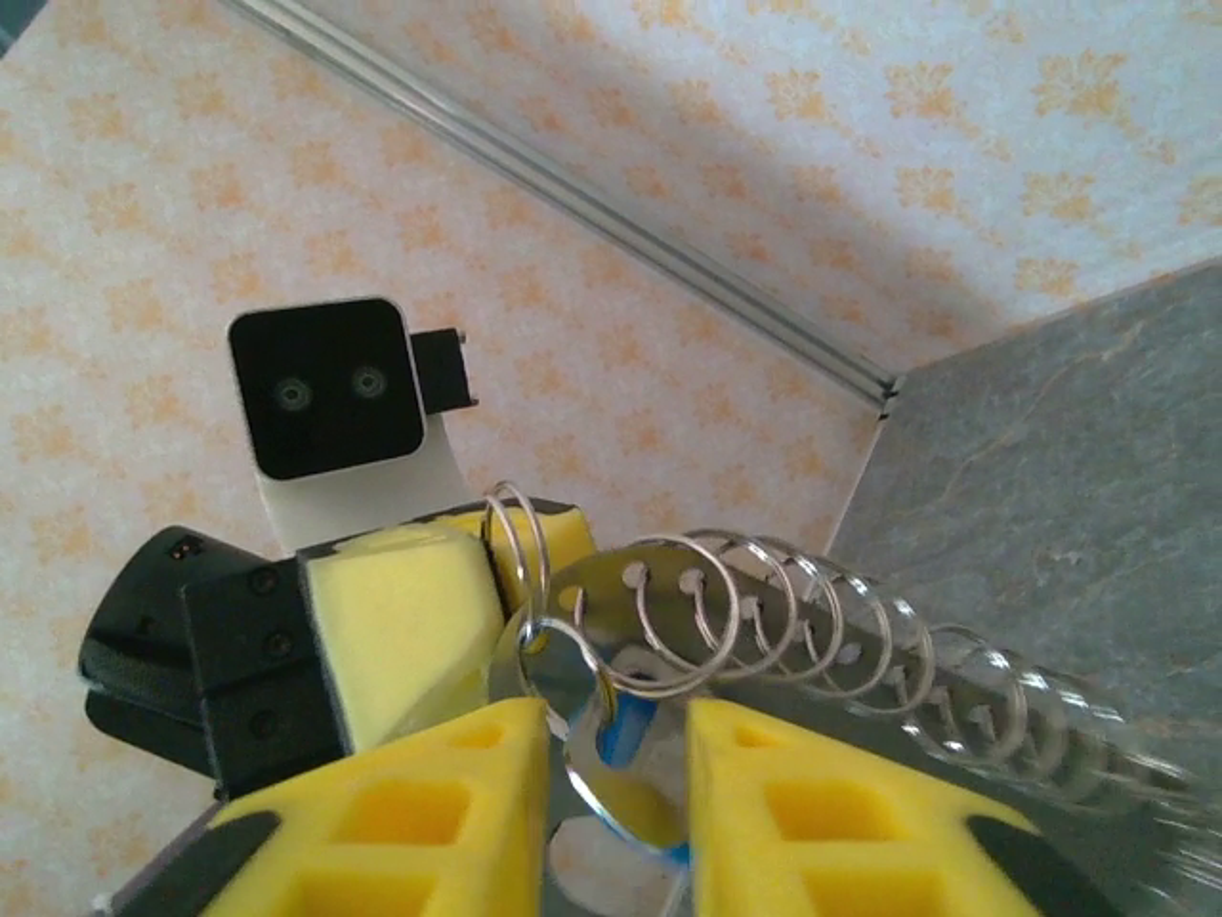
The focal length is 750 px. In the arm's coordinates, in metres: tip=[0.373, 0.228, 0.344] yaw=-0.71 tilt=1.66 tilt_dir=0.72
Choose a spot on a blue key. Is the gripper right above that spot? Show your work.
Blue key: pixel (623, 732)
Spot straight below the gripper: right of the picture
Error right in the picture ≈ -0.005 m
Error up in the picture ≈ 0.007 m
Picture right, in the arm's axes = (cos(yaw), sin(yaw)) = (cos(-0.71), sin(-0.71)) = (0.758, -0.652)
Picture up, in the arm's axes = (-sin(yaw), cos(yaw)) = (0.652, 0.758)
Move = error right × picture right + error up × picture up = -0.005 × (0.758, -0.652) + 0.007 × (0.652, 0.758) = (0.001, 0.009) m
New position = tip + move = (0.373, 0.228) + (0.001, 0.009) = (0.374, 0.237) m
Length of the move = √(0.001² + 0.009²) = 0.009 m
Lined up (within 0.02 m)? 0.009 < 0.02, so yes
